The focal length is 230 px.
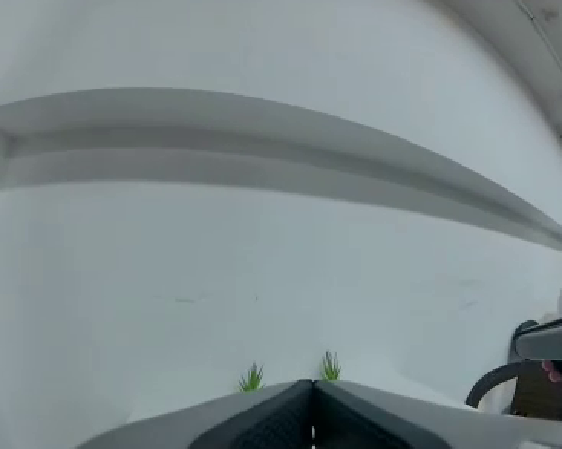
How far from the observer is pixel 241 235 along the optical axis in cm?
59.6

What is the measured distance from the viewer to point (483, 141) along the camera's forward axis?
2.645 ft

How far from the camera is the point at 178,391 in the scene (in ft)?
1.492

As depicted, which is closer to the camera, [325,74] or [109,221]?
[109,221]

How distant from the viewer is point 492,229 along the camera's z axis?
3.140 ft

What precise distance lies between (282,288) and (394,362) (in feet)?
1.545

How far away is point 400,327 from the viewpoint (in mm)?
658

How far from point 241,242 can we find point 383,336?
1.734ft

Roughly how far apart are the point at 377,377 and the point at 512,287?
1.128 m

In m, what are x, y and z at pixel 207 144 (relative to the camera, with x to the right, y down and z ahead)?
(-0.201, -0.220, 0.630)

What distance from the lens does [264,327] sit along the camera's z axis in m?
0.550

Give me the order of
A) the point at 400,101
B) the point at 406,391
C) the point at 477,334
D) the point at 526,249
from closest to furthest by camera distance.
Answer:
1. the point at 406,391
2. the point at 400,101
3. the point at 477,334
4. the point at 526,249

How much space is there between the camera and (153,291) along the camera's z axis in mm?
507

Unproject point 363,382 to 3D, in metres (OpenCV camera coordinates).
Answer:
(0.247, 0.480, 0.571)

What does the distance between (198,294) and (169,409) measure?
30.3 centimetres

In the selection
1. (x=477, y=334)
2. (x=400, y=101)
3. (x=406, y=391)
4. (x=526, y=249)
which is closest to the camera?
(x=406, y=391)

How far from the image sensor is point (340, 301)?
0.622m

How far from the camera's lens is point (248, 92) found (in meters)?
0.509

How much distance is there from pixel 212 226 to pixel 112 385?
47.0 cm

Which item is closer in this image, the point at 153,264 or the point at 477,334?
the point at 153,264

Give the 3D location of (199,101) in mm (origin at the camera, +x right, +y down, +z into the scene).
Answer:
(-189, -286, 517)

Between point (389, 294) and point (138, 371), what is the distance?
0.751 metres

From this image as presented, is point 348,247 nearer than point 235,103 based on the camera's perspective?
No
